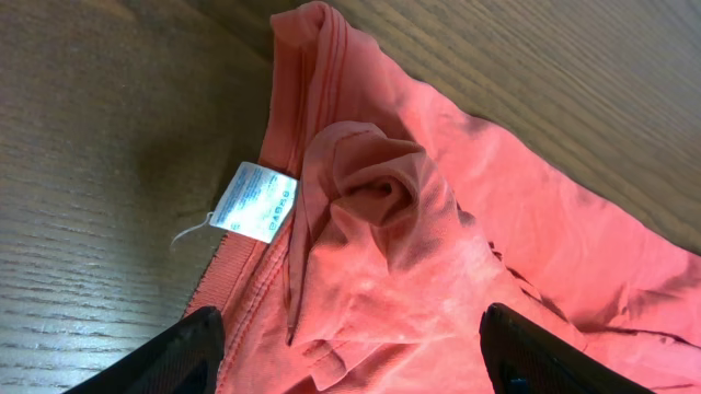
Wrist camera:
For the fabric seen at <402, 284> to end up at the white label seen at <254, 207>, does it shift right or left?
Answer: left
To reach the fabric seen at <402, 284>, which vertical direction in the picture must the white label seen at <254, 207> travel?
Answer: down
